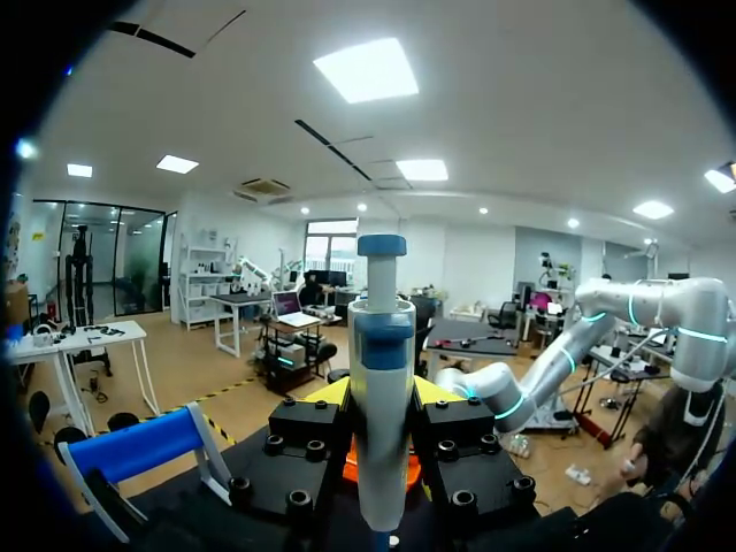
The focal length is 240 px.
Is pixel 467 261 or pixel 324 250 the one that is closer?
pixel 467 261

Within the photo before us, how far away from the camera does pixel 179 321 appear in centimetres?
351.2

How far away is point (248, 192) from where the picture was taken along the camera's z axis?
3889 millimetres

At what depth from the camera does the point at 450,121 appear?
174.8cm

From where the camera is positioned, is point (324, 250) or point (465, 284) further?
point (324, 250)

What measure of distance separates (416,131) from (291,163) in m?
1.767

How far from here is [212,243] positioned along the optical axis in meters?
3.888

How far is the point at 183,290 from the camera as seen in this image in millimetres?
3453

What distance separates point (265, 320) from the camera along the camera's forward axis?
201.3cm

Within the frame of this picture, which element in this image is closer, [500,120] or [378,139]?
[500,120]

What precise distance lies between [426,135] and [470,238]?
3224 millimetres

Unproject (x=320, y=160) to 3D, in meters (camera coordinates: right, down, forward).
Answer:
(-0.769, -1.637, 2.760)

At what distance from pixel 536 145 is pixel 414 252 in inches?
142.43

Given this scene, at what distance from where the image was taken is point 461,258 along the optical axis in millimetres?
4947

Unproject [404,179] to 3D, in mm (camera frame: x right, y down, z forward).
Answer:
(353, -1599, 3355)

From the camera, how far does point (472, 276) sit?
4892mm

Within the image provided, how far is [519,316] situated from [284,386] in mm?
4144
